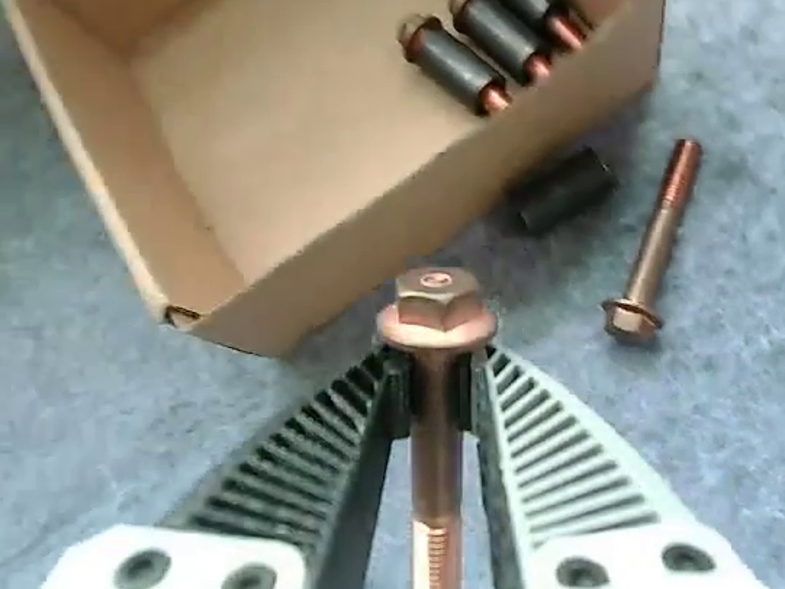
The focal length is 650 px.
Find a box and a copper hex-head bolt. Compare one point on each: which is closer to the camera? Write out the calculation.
Box: at (264, 154), depth ≈ 26.3 cm
Copper hex-head bolt: at (634, 321), depth ≈ 20.7 cm
Compare the depths: 20.7 < 26.3
Closer: copper hex-head bolt
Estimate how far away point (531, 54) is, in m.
0.240
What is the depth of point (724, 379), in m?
0.206
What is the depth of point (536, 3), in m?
0.240
